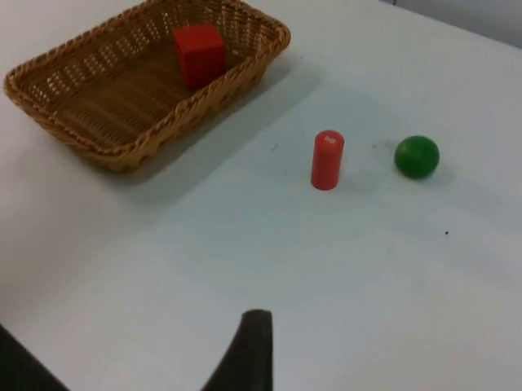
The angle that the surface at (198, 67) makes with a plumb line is 3°.
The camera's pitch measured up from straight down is 41°.
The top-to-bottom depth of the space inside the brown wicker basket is 5 cm.
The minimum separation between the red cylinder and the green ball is 6 cm.
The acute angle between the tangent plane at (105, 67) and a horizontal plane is 73°.
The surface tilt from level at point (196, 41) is 1°.
